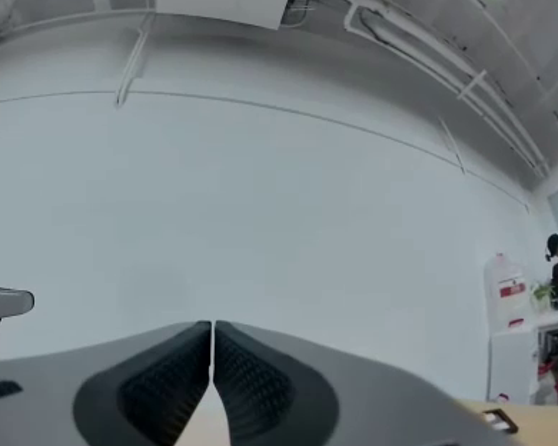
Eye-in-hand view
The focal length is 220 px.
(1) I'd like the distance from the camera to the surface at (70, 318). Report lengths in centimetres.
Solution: 44.7 centimetres
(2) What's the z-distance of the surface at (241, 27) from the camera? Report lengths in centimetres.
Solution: 144.2 centimetres
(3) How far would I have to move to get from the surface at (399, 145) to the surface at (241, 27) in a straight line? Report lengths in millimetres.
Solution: 1557 millimetres
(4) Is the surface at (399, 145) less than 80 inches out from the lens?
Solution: yes
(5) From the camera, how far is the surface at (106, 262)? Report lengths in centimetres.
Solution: 55.9 centimetres
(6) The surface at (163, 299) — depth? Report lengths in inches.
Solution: 23.7 inches
